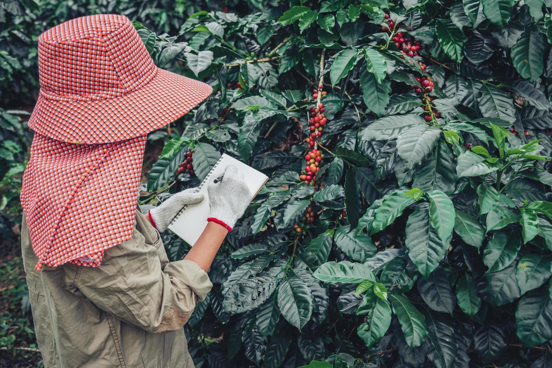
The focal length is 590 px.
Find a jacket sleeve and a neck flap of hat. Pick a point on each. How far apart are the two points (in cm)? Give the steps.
Jacket sleeve: at (144, 285), depth ≈ 109.7 cm
Neck flap of hat: at (80, 198), depth ≈ 106.1 cm
Offset in the image plane ≈ 19.6 cm
Depth offset = 109.7 − 106.1 = 3.6 cm
Total distance = √(offset in the image plane² + depth offset²) = √(19.6² + 3.6²) = 19.9 cm
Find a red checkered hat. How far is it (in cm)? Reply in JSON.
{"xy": [94, 135], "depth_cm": 109.1}
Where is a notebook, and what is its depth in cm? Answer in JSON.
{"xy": [201, 210], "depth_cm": 136.4}
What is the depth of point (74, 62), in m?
1.08
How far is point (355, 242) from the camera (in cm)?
127.2
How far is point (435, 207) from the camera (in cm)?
108.2
